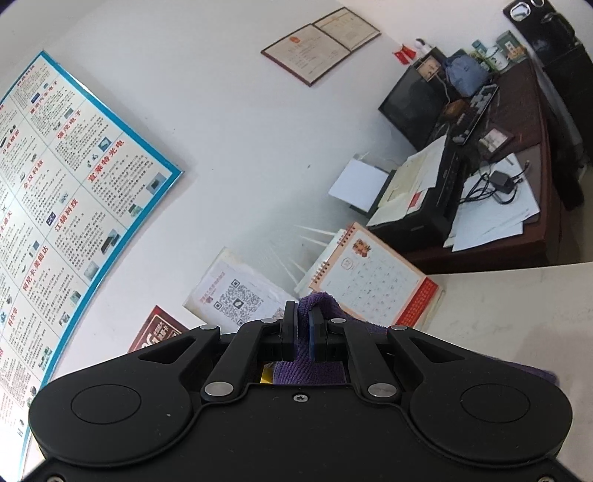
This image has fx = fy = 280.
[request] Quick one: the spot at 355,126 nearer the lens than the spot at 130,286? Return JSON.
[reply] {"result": false}
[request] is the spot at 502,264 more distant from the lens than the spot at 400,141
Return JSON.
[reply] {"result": false}
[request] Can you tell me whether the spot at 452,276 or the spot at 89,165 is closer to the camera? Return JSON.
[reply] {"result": "spot at 452,276"}
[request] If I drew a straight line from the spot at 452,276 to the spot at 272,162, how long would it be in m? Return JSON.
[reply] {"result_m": 0.731}
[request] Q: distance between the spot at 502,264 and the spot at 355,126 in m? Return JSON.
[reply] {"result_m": 0.857}
